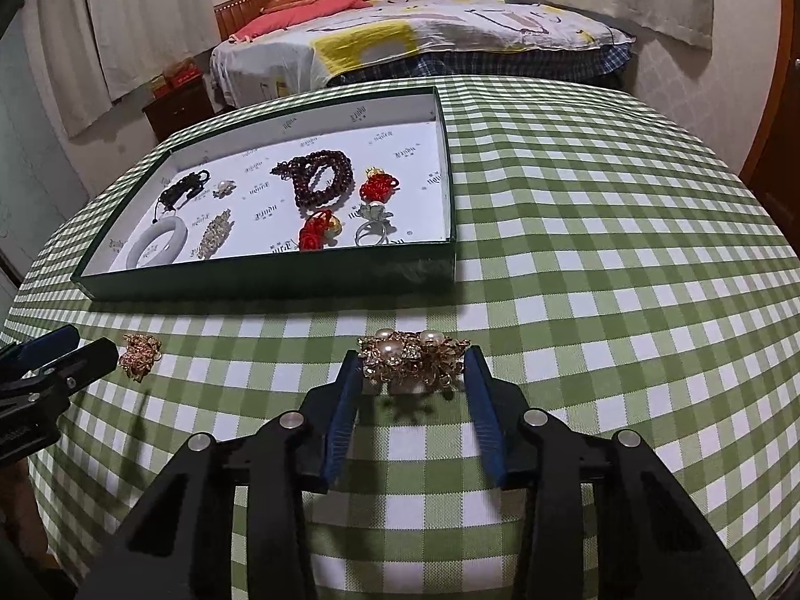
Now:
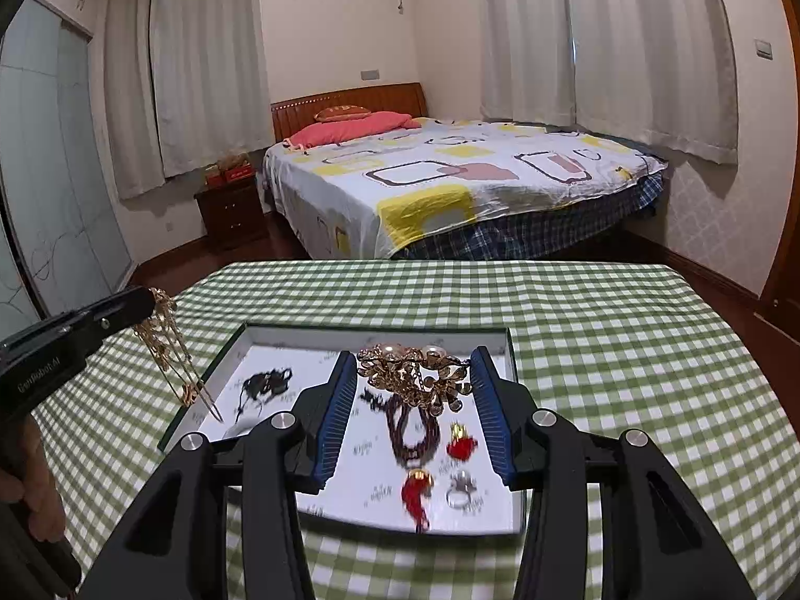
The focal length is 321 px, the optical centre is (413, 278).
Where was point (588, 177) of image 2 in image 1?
[544, 32]
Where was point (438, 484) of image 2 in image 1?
[347, 229]
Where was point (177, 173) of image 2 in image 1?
[123, 93]
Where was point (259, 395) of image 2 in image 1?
[176, 204]
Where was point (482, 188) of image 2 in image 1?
[424, 23]
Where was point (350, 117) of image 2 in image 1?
[297, 4]
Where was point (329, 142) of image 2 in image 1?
[276, 28]
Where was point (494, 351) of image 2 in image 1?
[422, 117]
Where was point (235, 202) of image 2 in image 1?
[184, 105]
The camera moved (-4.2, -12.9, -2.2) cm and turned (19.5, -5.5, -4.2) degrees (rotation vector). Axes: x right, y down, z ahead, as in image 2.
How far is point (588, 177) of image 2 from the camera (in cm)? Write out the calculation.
Same point in image 1: (544, 32)
Lens distortion: too large to triangulate
Estimated depth ≈ 91.2 cm
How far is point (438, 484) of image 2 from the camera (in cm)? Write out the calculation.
Same point in image 1: (347, 229)
Lens distortion: too large to triangulate
Estimated depth ≈ 21.5 cm
